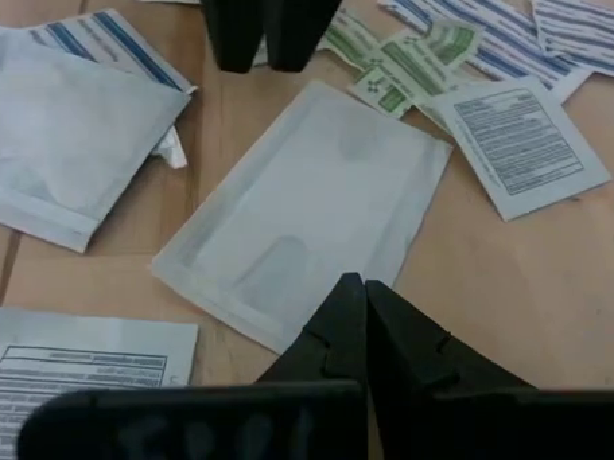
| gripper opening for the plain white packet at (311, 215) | 5.6 cm. |
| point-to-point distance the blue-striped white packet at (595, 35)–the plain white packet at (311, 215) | 16.9 cm. |
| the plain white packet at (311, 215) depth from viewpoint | 12.4 cm. |
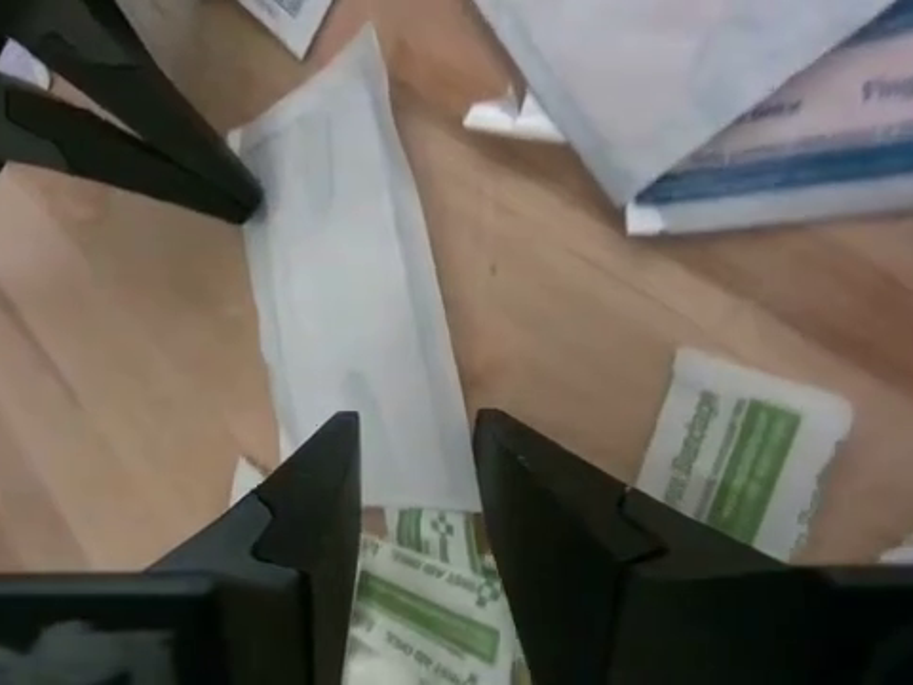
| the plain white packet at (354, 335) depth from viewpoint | 12.4 cm. |
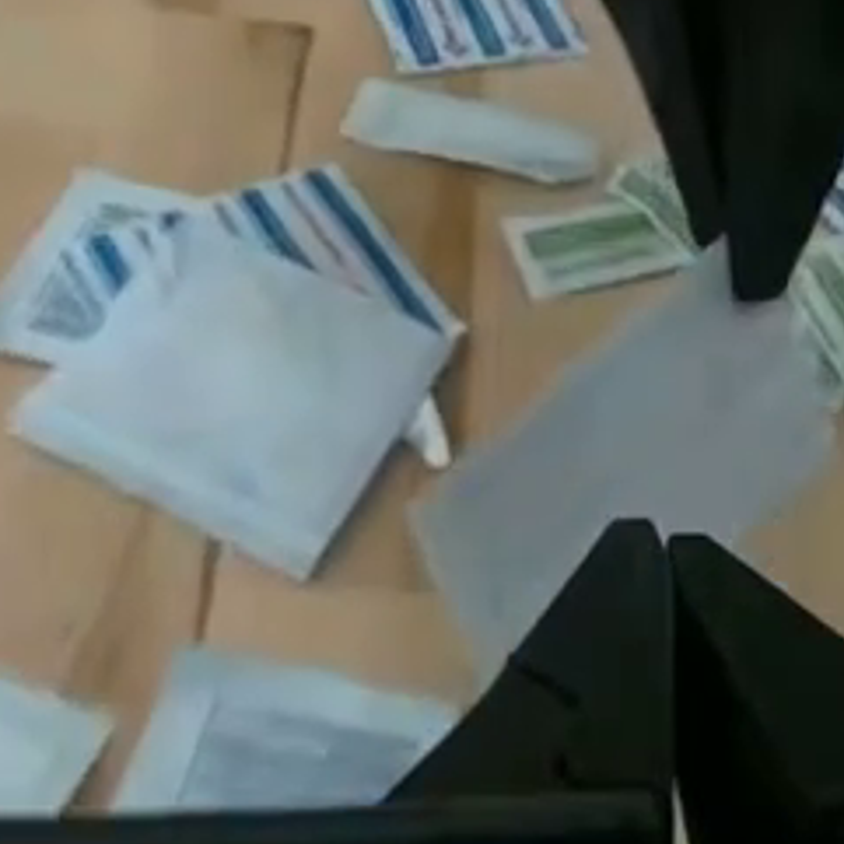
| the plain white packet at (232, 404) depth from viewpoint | 21.8 cm. |
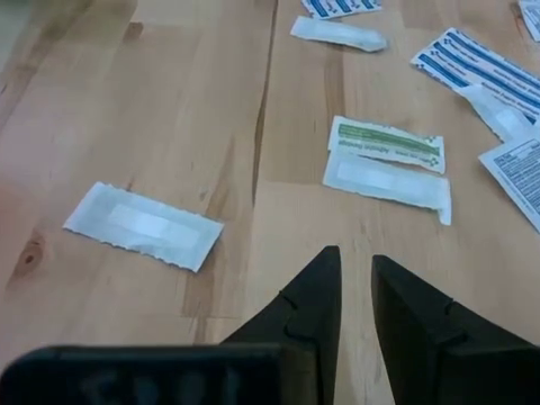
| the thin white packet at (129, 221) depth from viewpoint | 15.2 cm. |
